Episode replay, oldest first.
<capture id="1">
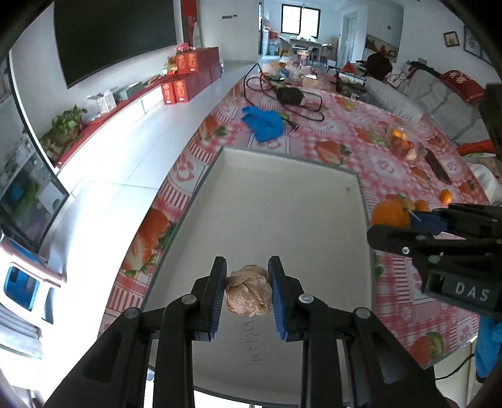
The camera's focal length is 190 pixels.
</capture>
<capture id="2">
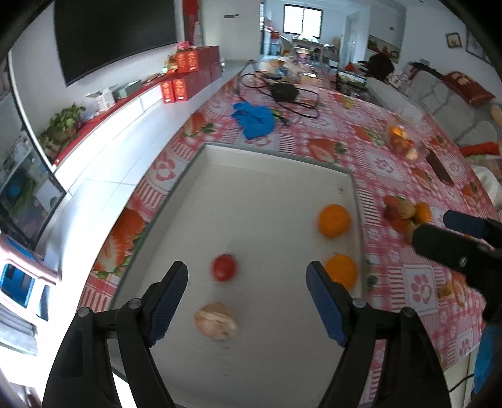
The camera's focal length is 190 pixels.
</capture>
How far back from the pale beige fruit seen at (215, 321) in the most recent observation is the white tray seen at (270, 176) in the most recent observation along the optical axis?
Roughly 13.5 centimeters.
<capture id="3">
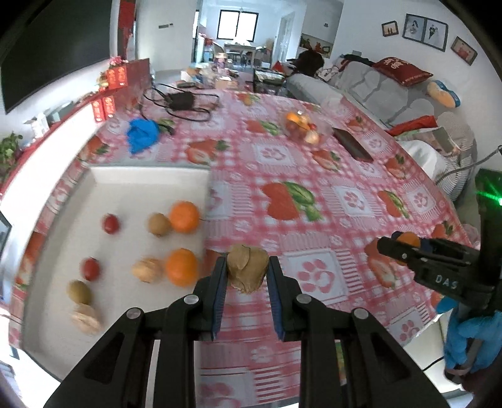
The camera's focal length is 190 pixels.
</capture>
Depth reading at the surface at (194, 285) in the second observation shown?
Estimated at 17.0 centimeters.
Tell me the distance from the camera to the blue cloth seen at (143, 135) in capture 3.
33.3 centimeters, roughly.
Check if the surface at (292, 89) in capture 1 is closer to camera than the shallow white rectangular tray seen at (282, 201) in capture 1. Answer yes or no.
No
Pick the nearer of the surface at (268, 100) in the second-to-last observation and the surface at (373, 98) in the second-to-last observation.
Closer: the surface at (268, 100) in the second-to-last observation
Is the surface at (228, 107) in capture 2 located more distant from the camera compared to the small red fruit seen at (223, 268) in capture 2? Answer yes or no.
Yes
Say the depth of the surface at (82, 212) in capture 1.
That's 92.7 centimeters.
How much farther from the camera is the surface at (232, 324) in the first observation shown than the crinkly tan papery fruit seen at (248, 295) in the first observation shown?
The gap is 6.4 centimeters.
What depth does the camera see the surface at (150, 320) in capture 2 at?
Approximately 6.2 centimeters.
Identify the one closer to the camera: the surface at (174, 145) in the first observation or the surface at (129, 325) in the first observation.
the surface at (129, 325) in the first observation
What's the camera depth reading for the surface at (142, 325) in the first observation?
It's 6.1 centimeters away.
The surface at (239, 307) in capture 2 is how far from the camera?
Roughly 15.8 centimeters from the viewpoint.
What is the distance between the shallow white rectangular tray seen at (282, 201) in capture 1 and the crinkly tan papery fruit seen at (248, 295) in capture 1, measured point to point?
About 17.4 centimeters.
